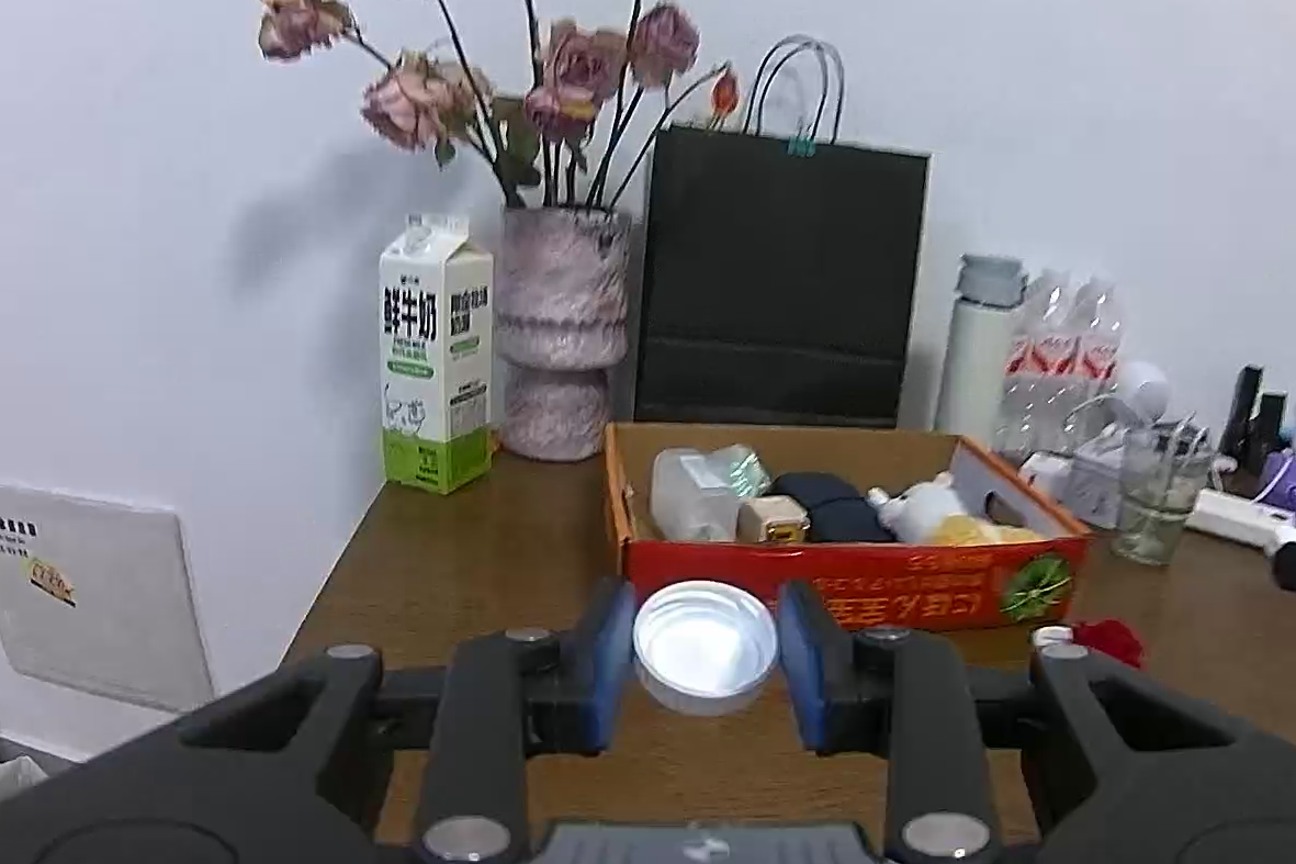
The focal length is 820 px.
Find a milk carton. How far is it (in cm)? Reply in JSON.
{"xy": [434, 370], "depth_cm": 63.1}
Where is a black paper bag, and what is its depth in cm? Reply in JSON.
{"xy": [780, 288], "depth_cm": 74.7}
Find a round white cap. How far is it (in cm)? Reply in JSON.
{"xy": [703, 647], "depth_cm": 14.1}
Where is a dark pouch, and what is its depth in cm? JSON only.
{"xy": [829, 513], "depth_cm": 62.4}
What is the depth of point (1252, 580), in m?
0.62
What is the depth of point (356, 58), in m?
0.74
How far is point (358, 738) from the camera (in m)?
0.08
